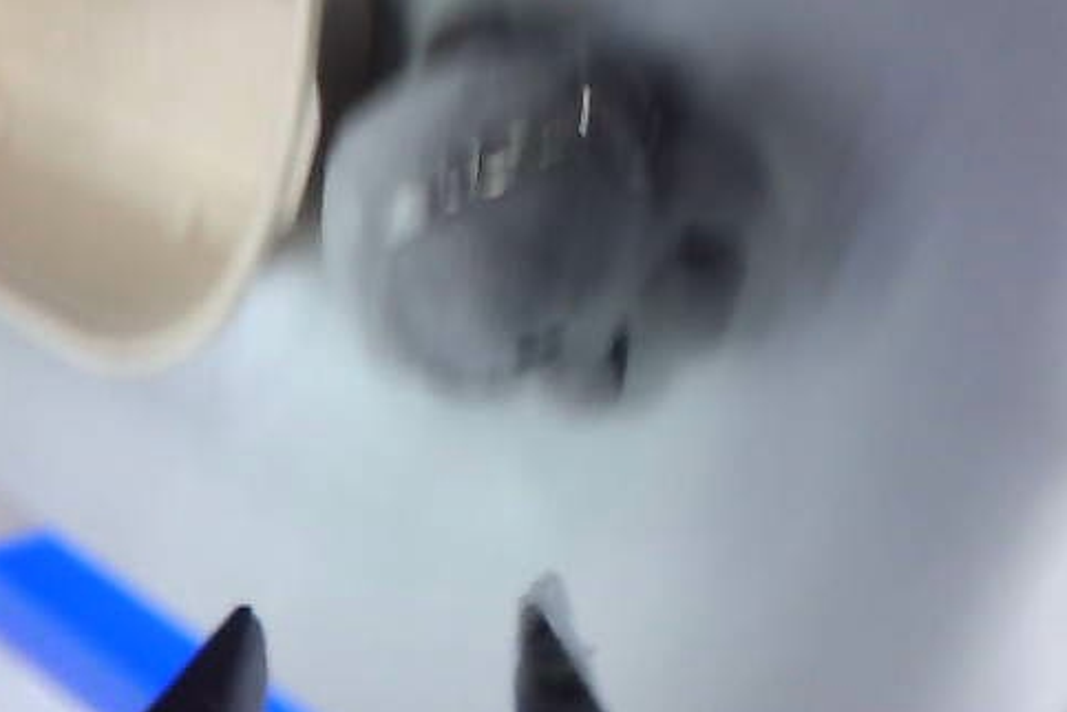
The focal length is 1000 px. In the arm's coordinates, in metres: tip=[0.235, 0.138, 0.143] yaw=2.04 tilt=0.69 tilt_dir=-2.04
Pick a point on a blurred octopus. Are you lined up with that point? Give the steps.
Blurred octopus: at (524, 215)
Spot straight below the gripper: (702, 405)
Gap right in the picture ~ -0.015 m
Gap up in the picture ~ 0.038 m
Picture right, in the arm's axes = (cos(yaw), sin(yaw)) = (cos(2.04), sin(2.04)) = (-0.452, 0.892)
Picture up, in the arm's axes = (-sin(yaw), cos(yaw)) = (-0.892, -0.452)
Move = gap right * picture right + gap up * picture up = -0.015 * (-0.452, 0.892) + 0.038 * (-0.892, -0.452) = (-0.027, -0.031) m
Target = tip + move = (0.235, 0.138) + (-0.027, -0.031) = (0.208, 0.107) m
Distance to move = sqrt((-0.027)**2 + (-0.031)**2) = 0.041 m
Lined up (within 0.02 m)? 0.041 >= 0.02, so no
